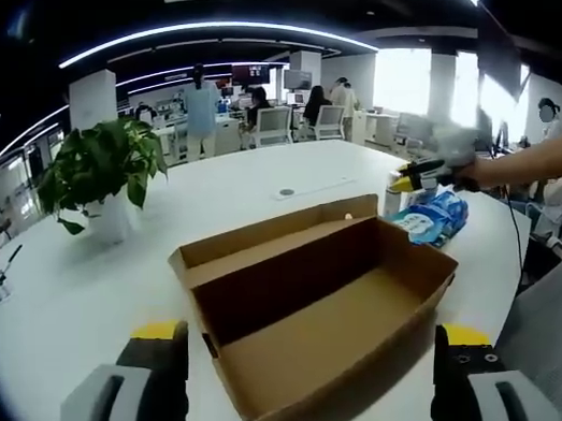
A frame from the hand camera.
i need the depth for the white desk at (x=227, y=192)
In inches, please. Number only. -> 26.2
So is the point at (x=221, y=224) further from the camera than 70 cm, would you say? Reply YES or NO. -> NO
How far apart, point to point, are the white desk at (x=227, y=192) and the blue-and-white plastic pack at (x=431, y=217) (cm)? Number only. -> 54.9
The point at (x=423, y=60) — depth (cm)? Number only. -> 325.6
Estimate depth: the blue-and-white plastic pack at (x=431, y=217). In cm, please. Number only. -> 40.3
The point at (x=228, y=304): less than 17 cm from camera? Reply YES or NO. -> NO
